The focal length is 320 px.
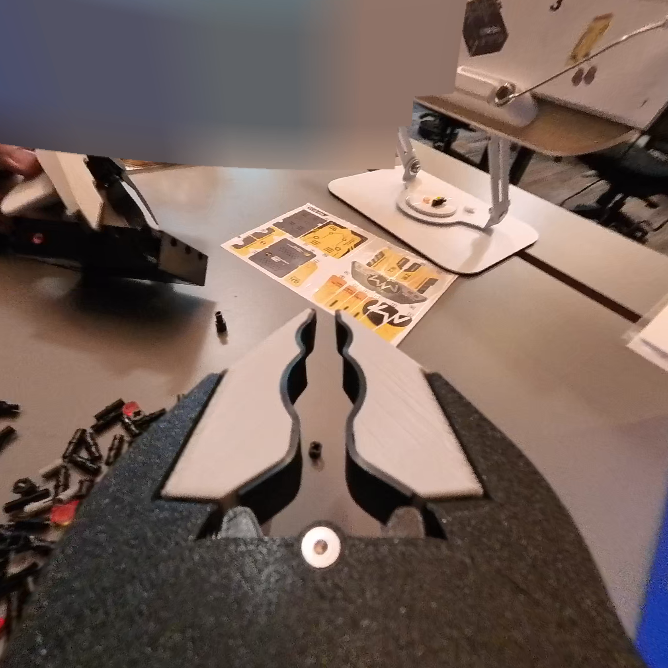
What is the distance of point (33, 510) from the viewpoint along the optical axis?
0.142 metres

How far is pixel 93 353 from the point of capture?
20.9 centimetres

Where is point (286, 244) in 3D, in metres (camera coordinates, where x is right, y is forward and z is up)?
(-0.047, 0.320, 0.088)

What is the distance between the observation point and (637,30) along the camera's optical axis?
17.2cm

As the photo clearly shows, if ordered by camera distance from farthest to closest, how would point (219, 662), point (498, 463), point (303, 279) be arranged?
1. point (303, 279)
2. point (498, 463)
3. point (219, 662)

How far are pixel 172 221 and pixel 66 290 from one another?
0.121 meters

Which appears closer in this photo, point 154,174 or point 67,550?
point 67,550

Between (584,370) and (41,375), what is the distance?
1.230 feet

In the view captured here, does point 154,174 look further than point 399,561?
Yes

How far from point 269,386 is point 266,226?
284 mm

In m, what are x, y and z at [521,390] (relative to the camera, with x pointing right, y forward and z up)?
(0.133, 0.227, -0.040)

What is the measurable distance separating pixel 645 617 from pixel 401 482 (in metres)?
0.174

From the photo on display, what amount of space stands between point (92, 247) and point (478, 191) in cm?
46.3

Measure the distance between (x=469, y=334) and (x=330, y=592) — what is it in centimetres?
24.5

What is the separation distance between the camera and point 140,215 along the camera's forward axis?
264 millimetres

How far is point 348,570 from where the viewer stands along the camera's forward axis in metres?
0.049

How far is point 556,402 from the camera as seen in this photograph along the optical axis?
0.732 feet

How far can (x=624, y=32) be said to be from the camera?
0.176 meters

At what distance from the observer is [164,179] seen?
1.262ft

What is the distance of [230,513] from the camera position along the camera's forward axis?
0.194 feet

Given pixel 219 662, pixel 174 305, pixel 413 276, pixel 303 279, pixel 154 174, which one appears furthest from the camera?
pixel 154 174

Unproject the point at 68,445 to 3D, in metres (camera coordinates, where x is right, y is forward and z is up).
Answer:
(-0.138, 0.163, -0.058)

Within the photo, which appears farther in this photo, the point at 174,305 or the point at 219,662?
the point at 174,305
